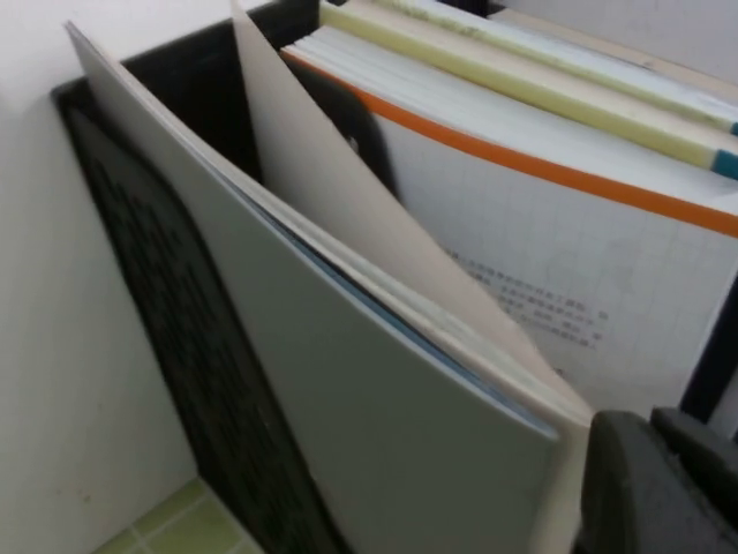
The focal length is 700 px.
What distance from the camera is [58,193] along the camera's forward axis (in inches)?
12.47

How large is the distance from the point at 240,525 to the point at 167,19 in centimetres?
31.7

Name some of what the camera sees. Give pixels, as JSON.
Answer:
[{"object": "book", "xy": [381, 382]}]

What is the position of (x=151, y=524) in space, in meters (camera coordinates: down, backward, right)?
(0.160, -0.468, -0.145)

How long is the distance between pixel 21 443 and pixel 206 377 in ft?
0.345

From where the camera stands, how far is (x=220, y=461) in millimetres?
422

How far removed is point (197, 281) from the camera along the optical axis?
0.292 m

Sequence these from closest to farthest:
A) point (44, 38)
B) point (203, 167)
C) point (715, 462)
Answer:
point (715, 462) < point (203, 167) < point (44, 38)

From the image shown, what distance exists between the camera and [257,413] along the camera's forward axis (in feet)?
1.067

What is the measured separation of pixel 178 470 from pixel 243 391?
6.93 inches

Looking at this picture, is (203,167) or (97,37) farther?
(97,37)

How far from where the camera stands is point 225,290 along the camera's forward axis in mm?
282

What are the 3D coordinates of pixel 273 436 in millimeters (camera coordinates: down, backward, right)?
(71, -324, -45)

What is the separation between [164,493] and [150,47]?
0.963 ft

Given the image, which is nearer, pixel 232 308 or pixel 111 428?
pixel 232 308

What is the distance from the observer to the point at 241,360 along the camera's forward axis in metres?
0.302

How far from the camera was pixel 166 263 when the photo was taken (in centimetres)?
30.9

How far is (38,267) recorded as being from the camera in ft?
1.074
